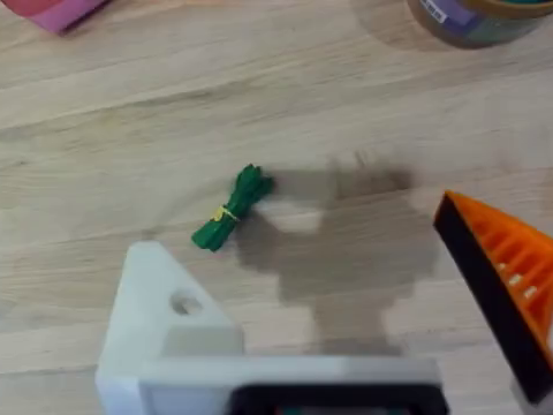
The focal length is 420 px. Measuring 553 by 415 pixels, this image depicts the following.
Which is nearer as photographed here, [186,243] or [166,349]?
[166,349]

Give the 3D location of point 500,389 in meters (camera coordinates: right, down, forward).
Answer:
(0.206, 0.168, 0.407)

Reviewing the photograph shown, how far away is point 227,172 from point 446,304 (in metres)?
0.254

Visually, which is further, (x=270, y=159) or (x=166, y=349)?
(x=270, y=159)

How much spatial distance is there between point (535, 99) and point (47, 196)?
52.4 centimetres

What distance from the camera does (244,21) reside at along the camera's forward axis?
0.473 metres

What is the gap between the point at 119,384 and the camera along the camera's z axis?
0.343 ft

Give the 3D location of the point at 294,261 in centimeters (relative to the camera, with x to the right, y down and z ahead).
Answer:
(1.8, 5.5, 43.3)

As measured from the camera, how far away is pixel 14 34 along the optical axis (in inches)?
19.29

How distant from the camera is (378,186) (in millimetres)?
439

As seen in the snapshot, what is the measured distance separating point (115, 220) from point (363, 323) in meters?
0.282

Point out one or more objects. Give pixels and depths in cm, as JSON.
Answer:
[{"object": "vegetable", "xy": [232, 208], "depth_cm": 42.7}]

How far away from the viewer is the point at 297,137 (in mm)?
450

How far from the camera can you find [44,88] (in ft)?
1.566

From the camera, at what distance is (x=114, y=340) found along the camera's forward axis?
0.115 meters

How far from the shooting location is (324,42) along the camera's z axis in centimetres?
46.3

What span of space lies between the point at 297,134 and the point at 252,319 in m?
0.199

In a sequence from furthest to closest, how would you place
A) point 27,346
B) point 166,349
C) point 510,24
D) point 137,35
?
point 137,35 → point 27,346 → point 510,24 → point 166,349
